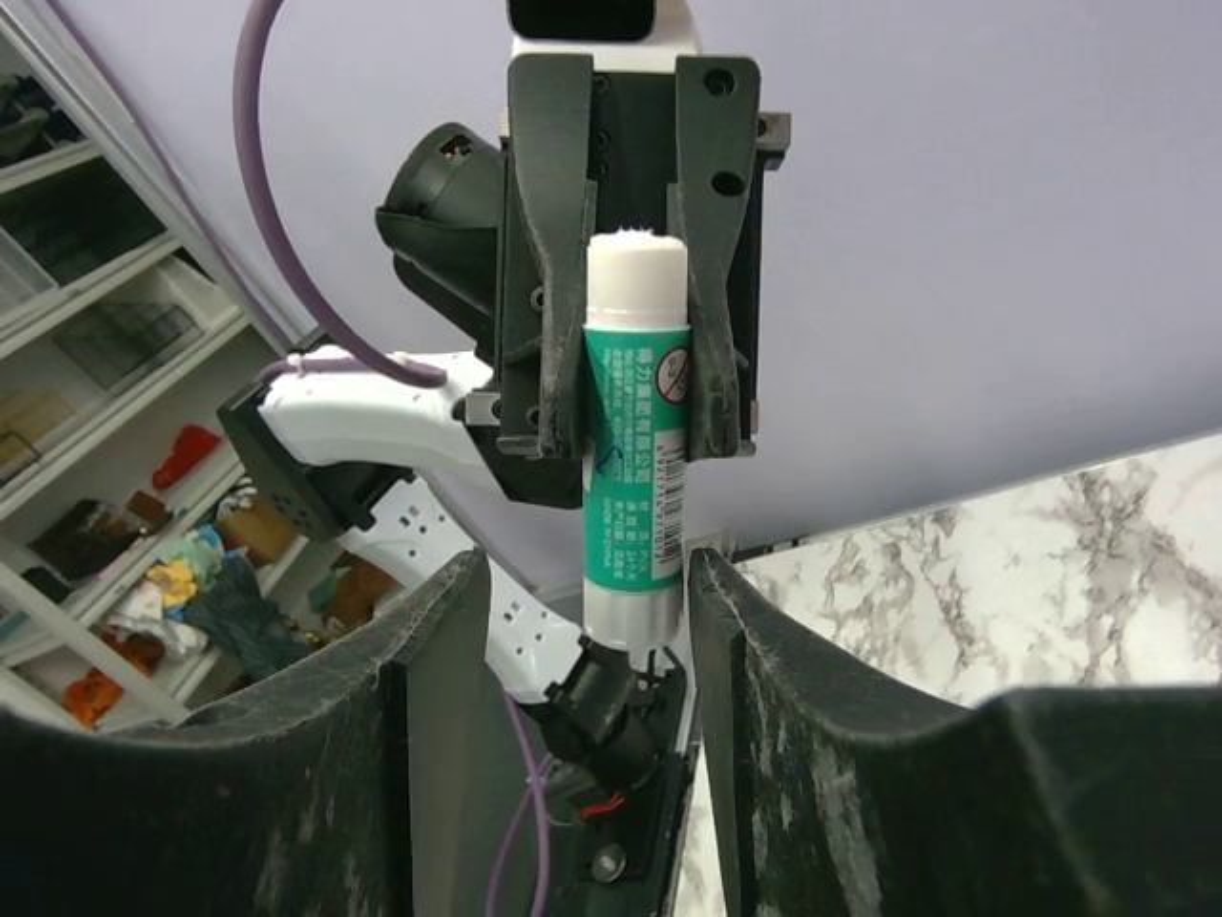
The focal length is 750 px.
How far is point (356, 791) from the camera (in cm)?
7.9
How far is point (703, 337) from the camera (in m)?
0.126
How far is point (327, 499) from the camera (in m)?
0.482
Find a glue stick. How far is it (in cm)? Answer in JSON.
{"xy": [638, 333], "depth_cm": 12.1}
